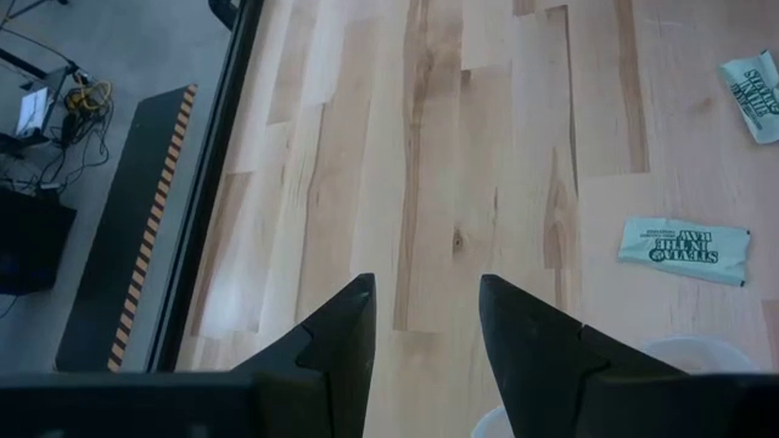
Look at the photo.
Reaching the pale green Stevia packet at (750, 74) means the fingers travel 21.1 centimetres right, 5.9 centimetres up and 16.3 centimetres forward.
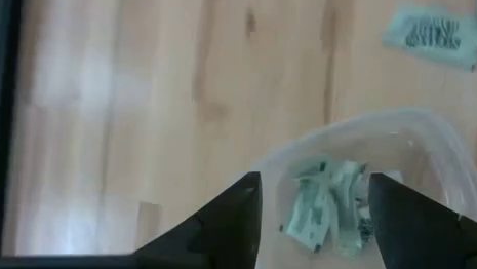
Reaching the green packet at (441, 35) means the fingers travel 9.1 centimetres right, 4.0 centimetres up and 12.7 centimetres forward.
